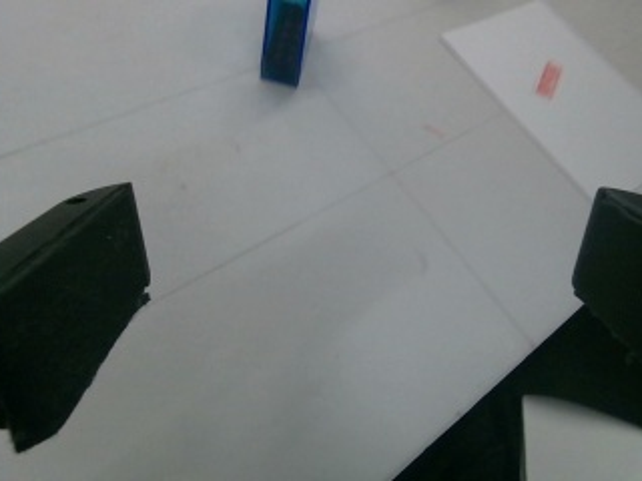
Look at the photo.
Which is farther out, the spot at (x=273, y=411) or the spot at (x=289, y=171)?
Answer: the spot at (x=289, y=171)
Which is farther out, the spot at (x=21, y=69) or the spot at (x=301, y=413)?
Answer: the spot at (x=21, y=69)
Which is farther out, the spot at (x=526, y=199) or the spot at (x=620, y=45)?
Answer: the spot at (x=620, y=45)
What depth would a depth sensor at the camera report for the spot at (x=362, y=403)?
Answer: ~0.16 metres
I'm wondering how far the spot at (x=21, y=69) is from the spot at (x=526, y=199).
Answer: ~0.26 metres
